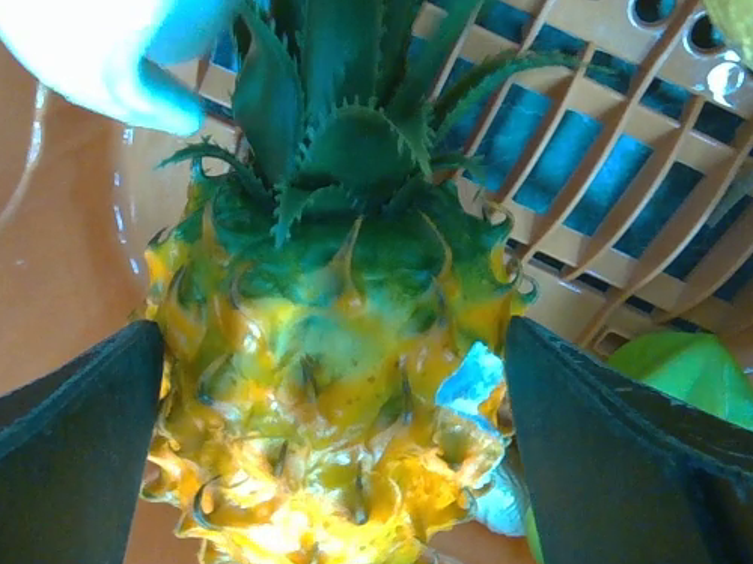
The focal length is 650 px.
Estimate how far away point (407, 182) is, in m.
0.13
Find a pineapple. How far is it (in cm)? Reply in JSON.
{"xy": [333, 280], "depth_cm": 12.0}
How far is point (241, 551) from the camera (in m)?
0.14
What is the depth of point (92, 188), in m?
0.22
